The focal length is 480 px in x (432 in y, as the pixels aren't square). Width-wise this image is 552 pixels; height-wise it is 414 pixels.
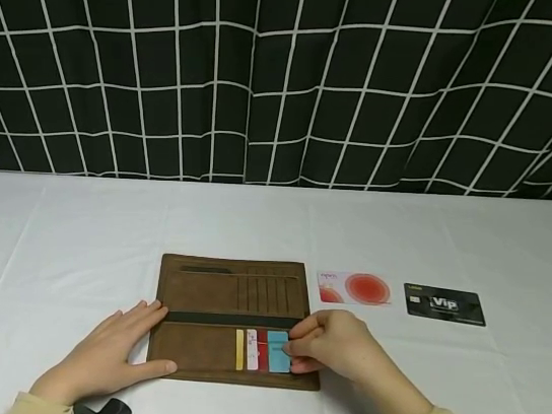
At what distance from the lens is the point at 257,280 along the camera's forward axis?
1.978ft

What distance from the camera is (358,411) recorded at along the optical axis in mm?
505

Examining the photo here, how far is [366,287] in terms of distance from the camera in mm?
635

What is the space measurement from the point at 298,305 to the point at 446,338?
0.550 ft

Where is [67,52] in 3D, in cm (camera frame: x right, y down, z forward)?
(-26.1, -21.9, 58.8)

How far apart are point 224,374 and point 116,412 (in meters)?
0.124

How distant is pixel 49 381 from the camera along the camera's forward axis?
41.9cm

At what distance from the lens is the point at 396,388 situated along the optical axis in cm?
42.8

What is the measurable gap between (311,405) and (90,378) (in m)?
0.230

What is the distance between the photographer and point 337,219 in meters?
0.728

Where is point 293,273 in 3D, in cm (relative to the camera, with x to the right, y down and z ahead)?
(2.1, 9.4, 62.5)

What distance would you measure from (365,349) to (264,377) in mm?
119

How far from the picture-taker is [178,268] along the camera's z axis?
1.981 ft

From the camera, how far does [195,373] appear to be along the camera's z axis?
1.639 feet

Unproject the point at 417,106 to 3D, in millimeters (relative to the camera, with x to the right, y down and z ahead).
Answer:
(172, -140, 689)

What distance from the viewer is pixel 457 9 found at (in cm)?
60.3

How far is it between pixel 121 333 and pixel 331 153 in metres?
0.417
